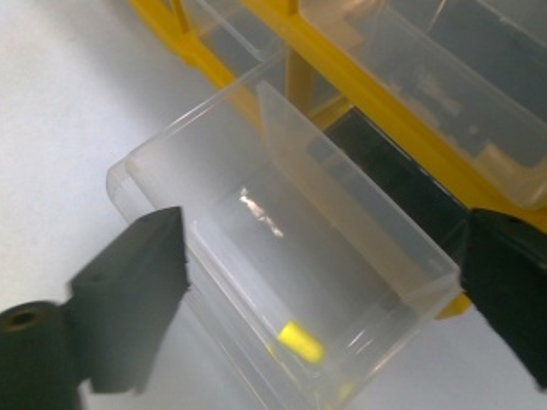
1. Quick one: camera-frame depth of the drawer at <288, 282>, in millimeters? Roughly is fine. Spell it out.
Two hundred twenty-five millimetres
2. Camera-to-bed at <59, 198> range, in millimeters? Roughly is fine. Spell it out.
Not in the image
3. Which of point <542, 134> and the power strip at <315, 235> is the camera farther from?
No power strip visible
